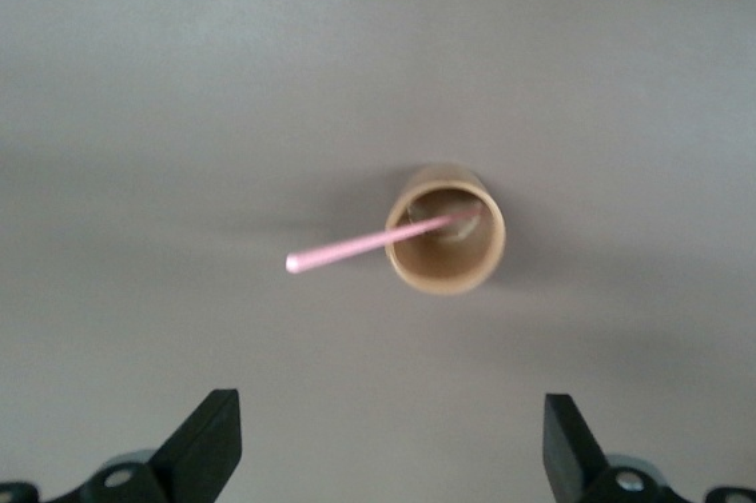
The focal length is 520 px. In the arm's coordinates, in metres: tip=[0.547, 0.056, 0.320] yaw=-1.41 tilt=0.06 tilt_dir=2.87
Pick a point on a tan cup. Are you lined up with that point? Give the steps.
Tan cup: at (444, 262)
Going straight down, the gripper lands at: (424, 222)
Error right in the picture: about 0.018 m
Error up in the picture: about -0.019 m
Picture right, in the arm's axes = (cos(yaw), sin(yaw)) = (cos(-1.41), sin(-1.41)) = (0.160, -0.987)
Picture up, in the arm's axes = (-sin(yaw), cos(yaw)) = (0.987, 0.160)
Move = error right * picture right + error up * picture up = 0.018 * (0.160, -0.987) + (-0.019) * (0.987, 0.160) = (-0.016, -0.021) m
Target = tip + move = (0.547, 0.056) + (-0.016, -0.021) = (0.531, 0.035) m
Distance to move = sqrt((-0.016)^2 + (-0.021)^2) = 0.026 m
Lined up (within 0.02 m)? 0.026 >= 0.02, so no
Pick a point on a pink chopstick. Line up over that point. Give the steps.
Pink chopstick: at (322, 255)
Going straight down, the gripper lands at: (424, 222)
Error right in the picture: about -0.050 m
Error up in the picture: about 0.017 m (as if seen from straight overhead; perspective puts the point's pixel below the landing spot)
Picture right, in the arm's axes = (cos(yaw), sin(yaw)) = (cos(-1.41), sin(-1.41)) = (0.160, -0.987)
Picture up, in the arm's axes = (-sin(yaw), cos(yaw)) = (0.987, 0.160)
Move = error right * picture right + error up * picture up = -0.050 * (0.160, -0.987) + 0.017 * (0.987, 0.160) = (0.009, 0.052) m
Target = tip + move = (0.547, 0.056) + (0.009, 0.052) = (0.556, 0.108) m
Distance to move = sqrt(0.009^2 + 0.052^2) = 0.053 m
Lined up already (within 0.02 m)? 0.053 >= 0.02, so no
